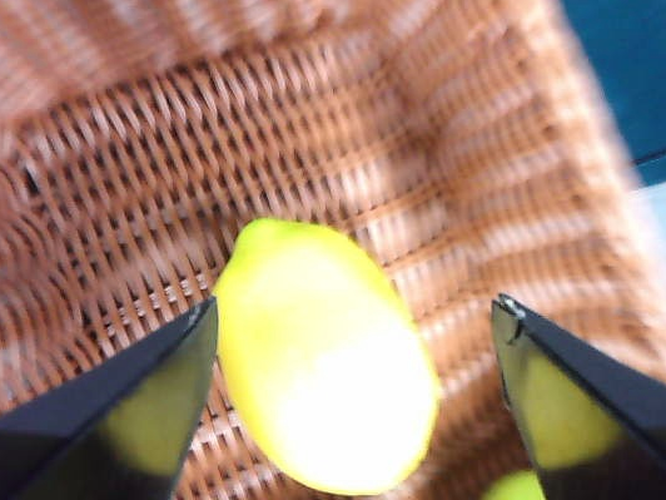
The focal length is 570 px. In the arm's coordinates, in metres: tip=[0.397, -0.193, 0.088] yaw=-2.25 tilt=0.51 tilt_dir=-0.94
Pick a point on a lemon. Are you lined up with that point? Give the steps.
Lemon: at (324, 364)
Where the gripper would land: (329, 302)
Offset right in the picture: about -0.010 m
Offset up in the picture: about -0.005 m
Picture right, in the arm's axes = (cos(yaw), sin(yaw)) = (cos(-2.25), sin(-2.25)) = (-0.628, -0.778)
Picture up, in the arm's axes = (-sin(yaw), cos(yaw)) = (0.778, -0.628)
Move = offset right * picture right + offset up * picture up = -0.010 * (-0.628, -0.778) + (-0.005) * (0.778, -0.628) = (0.002, 0.011) m
New position = tip + move = (0.397, -0.193) + (0.002, 0.011) = (0.399, -0.182) m
Length of the move = sqrt(0.002^2 + 0.011^2) = 0.011 m
Lined up (within 0.02 m)? 0.011 < 0.02, so yes
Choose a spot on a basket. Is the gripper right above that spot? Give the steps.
Basket: at (361, 149)
Where the gripper would land: (329, 302)
Offset right in the picture: about 0.012 m
Offset up in the picture: about 0.056 m
Picture right, in the arm's axes = (cos(yaw), sin(yaw)) = (cos(-2.25), sin(-2.25)) = (-0.628, -0.778)
Picture up, in the arm's axes = (-sin(yaw), cos(yaw)) = (0.778, -0.628)
Move = offset right * picture right + offset up * picture up = 0.012 * (-0.628, -0.778) + 0.056 * (0.778, -0.628) = (0.036, -0.045) m
New position = tip + move = (0.397, -0.193) + (0.036, -0.045) = (0.433, -0.238) m
Length of the move = sqrt(0.036^2 + (-0.045)^2) = 0.058 m
Lined up (within 0.02 m)? 0.058 >= 0.02, so no
